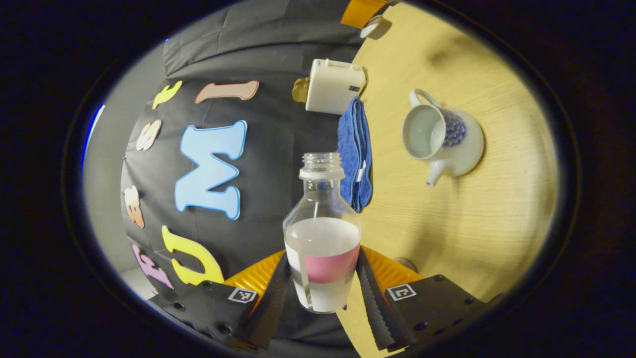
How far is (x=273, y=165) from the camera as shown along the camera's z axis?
1.748ft

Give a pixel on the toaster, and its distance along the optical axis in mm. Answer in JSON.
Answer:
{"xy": [334, 85], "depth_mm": 403}

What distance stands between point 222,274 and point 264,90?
900 mm

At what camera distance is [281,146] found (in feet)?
1.779

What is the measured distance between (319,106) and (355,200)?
39.0 cm

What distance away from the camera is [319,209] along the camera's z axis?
10.0cm

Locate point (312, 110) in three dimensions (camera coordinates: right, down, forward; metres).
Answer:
(-0.021, -0.305, 0.540)

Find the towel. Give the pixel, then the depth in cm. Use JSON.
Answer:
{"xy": [355, 154], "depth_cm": 41.9}

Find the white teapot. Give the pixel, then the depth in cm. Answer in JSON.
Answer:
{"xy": [443, 140], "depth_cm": 10.0}

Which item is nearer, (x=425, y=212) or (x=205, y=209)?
(x=425, y=212)

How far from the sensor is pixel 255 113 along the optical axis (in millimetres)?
540

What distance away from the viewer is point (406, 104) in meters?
0.248

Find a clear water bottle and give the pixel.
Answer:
(322,238)

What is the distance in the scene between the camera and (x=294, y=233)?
0.317 feet

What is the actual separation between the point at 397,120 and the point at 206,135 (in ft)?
2.142

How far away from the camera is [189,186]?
0.469 m

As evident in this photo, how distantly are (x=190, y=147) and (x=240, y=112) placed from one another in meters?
0.267

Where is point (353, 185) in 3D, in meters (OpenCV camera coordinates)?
(0.092, 0.010, 0.409)

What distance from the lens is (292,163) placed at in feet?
1.788

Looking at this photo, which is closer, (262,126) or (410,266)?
(410,266)
